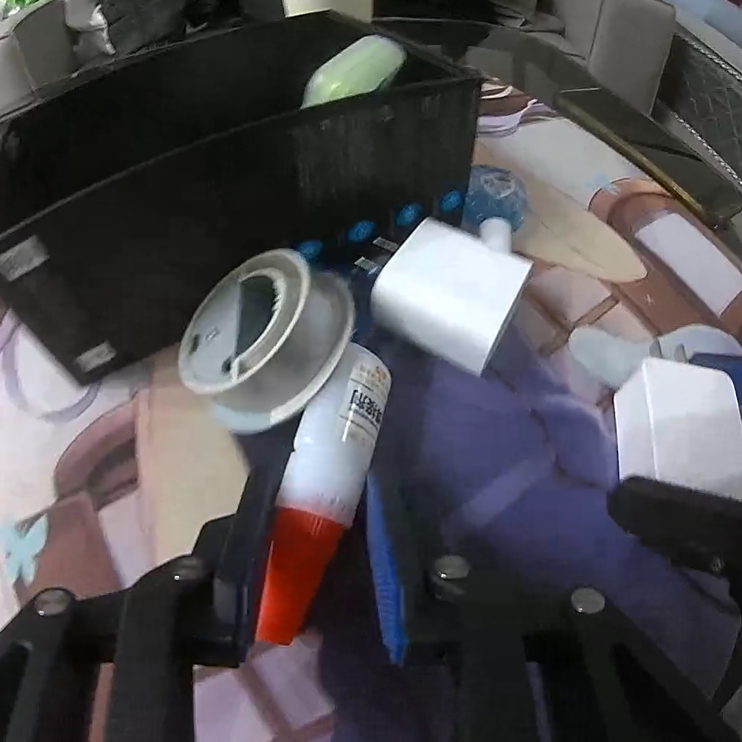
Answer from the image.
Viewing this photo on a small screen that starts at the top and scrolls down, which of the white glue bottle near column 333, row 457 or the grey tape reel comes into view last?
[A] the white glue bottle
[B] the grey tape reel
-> [A] the white glue bottle
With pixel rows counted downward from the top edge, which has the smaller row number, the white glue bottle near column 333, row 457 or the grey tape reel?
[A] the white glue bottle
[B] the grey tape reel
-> [B] the grey tape reel
